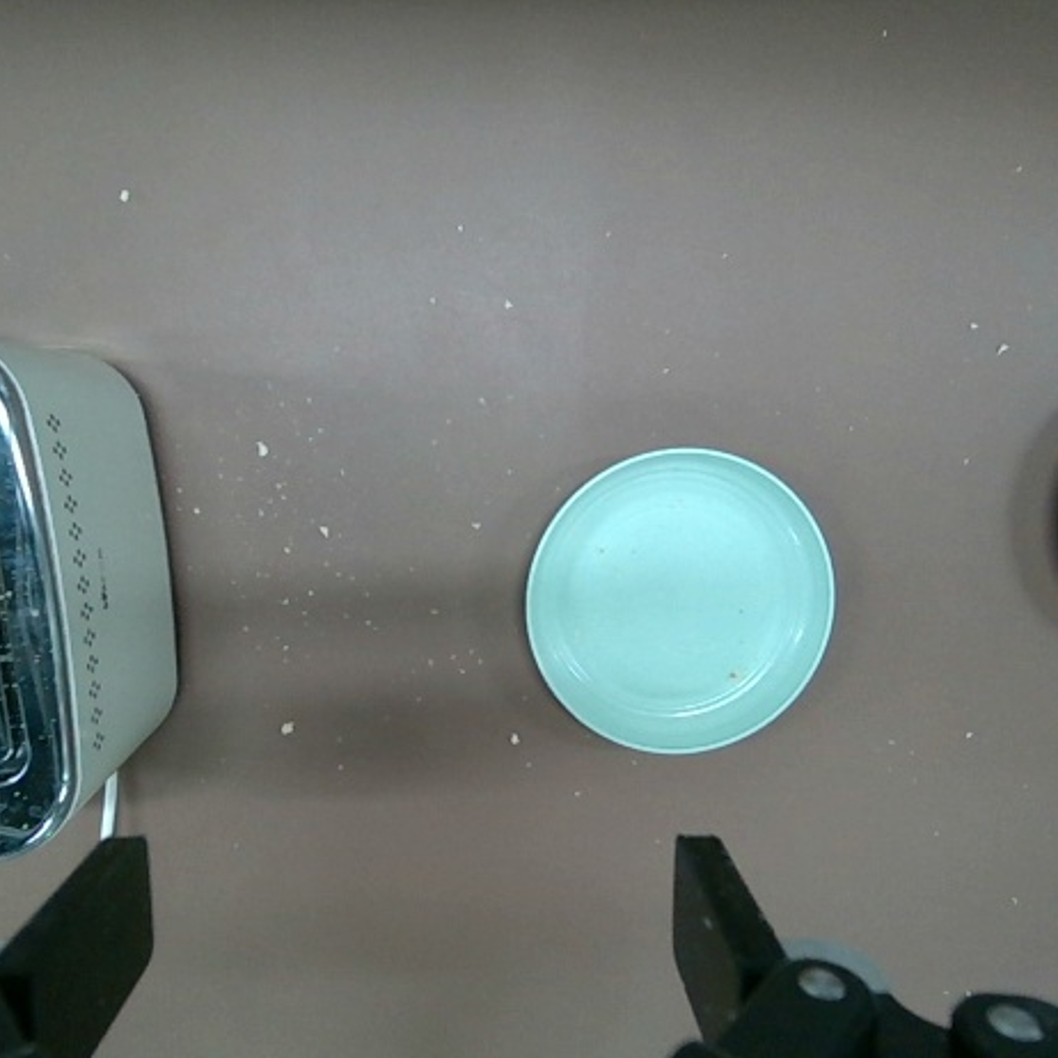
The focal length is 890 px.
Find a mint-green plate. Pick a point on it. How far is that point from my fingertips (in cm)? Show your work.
Where the fingertips would meet: at (416, 853), depth ~ 16.4 cm
Mint-green plate: at (681, 594), depth ~ 58.2 cm
Ahead = object depth - fingertip depth = 58.2 - 16.4 = 41.8 cm
Right of the fingertips ~ 14.7 cm
Down from the fingertips ~ -1.2 cm
Total distance = sqrt(ahead**2 + right**2 + down**2) = sqrt(41.8**2 + 14.7**2 + (-1.2)**2) = 44.3 cm
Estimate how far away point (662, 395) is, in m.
0.572
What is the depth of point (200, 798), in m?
0.593
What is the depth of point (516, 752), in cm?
59.6
